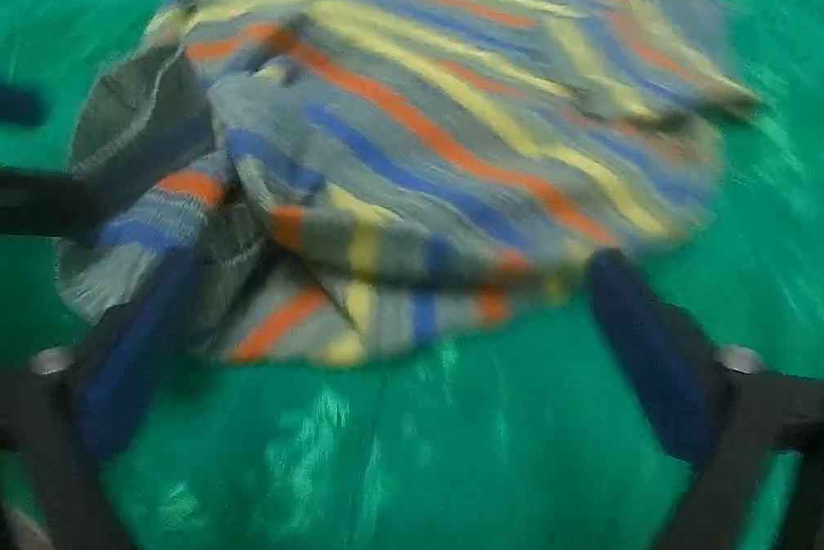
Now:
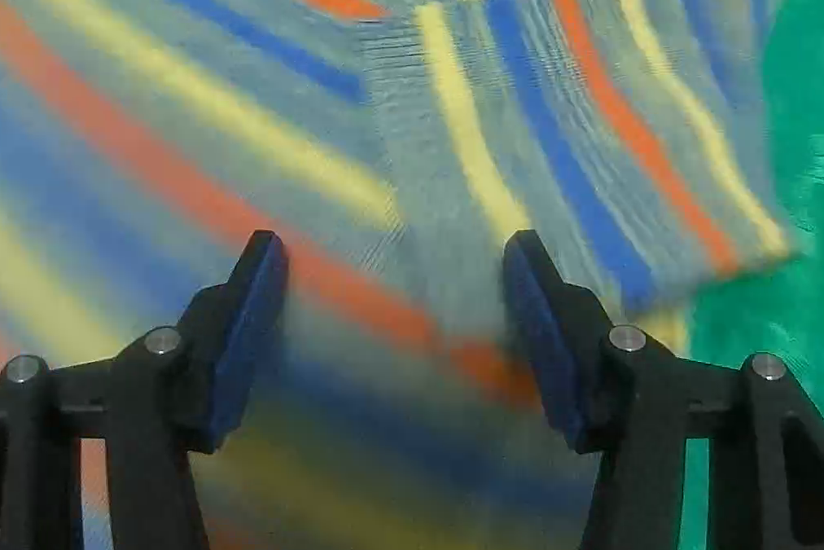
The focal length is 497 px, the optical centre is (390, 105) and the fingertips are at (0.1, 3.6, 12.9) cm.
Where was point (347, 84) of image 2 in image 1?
[535, 53]
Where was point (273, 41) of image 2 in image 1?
[489, 38]
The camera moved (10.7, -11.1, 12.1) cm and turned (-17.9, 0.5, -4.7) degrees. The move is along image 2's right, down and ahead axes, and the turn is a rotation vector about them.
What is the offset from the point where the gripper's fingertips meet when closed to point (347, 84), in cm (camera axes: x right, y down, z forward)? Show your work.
In image 1: (535, 53)
Lens distortion: small
Without the rotation = (535, 53) rotated by (17.9, -0.5, 4.7) degrees = (553, -101)
Parallax in x = 553 - 347 = 206 px
Pixels from centre = 553 - 390 = 163 px
Depth = (focal length · move right - pixels from centre · move ahead) / parallax = (497 · 10.7 - 163 · 12.1) / 206 = (5317.9 - 1972.3) / 206 = 3345.6 / 206 = 16.2 cm
Right of the camera = (x - centre x) · depth / focal length = (347 - 390) · 16.2 / 497 = -1.4 cm
Down from the camera = (y - centre y) · depth / focal length = (84 - 105) · 16.2 / 497 = -0.7 cm
From the fingertips = (right, down, depth) - fingertips = (-1.4, -0.7, 16.2) - (0.1, 3.6, 12.9) = (-1.5, -4.3, 3.3) cm
Between the fingers? no
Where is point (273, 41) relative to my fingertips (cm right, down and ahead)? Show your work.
In image 1: (489, 38)
Lens distortion: small
Without the rotation = (489, 38) rotated by (17.9, -0.5, 4.7) degrees = (506, -123)
Parallax in x = 506 - 273 = 233 px
Pixels from centre = 506 - 390 = 116 px
Depth = (focal length · move right - pixels from centre · move ahead) / parallax = (497 · 10.7 - 116 · 12.1) / 233 = (5317.9 - 1403.6) / 233 = 3914.3 / 233 = 16.8 cm
Right of the camera = (x - centre x) · depth / focal length = (273 - 390) · 16.8 / 497 = -4.0 cm
Down from the camera = (y - centre y) · depth / focal length = (41 - 105) · 16.8 / 497 = -2.2 cm
From the fingertips = (right, down, depth) - fingertips = (-4.0, -2.2, 16.8) - (0.1, 3.6, 12.9) = (-4.1, -5.8, 3.9) cm
Between the fingers? no
